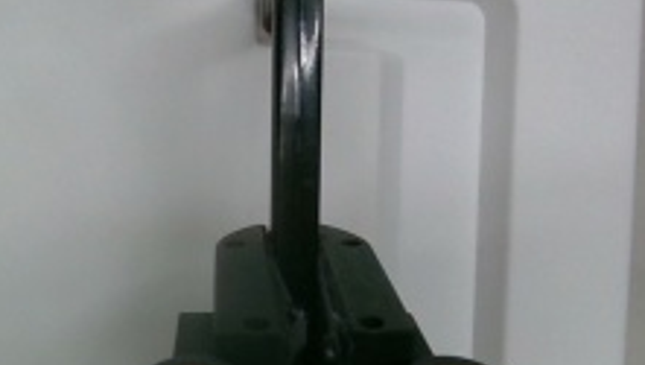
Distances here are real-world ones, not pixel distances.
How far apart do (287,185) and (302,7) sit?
1.03 inches

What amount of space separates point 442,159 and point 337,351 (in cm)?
11.2

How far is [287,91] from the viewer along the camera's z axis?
96mm

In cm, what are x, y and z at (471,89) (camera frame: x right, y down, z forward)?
(4.1, -2.6, 19.0)

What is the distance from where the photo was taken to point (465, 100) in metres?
0.189

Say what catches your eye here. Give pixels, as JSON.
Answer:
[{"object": "lid", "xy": [48, 182]}]

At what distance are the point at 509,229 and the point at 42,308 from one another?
13.1cm

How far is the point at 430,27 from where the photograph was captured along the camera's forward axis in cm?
18.6

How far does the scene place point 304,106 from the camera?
3.80 inches

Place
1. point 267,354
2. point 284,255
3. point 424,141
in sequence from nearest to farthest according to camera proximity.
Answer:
point 267,354
point 284,255
point 424,141

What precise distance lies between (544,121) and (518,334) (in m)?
0.061

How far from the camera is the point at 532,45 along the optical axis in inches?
7.54

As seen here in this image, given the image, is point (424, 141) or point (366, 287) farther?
point (424, 141)

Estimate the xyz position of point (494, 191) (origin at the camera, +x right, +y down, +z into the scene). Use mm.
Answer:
(48, 3, 190)

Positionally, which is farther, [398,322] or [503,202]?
[503,202]

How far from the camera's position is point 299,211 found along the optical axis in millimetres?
97

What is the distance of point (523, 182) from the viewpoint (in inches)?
7.51

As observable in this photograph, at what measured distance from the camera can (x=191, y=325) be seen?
8.8cm
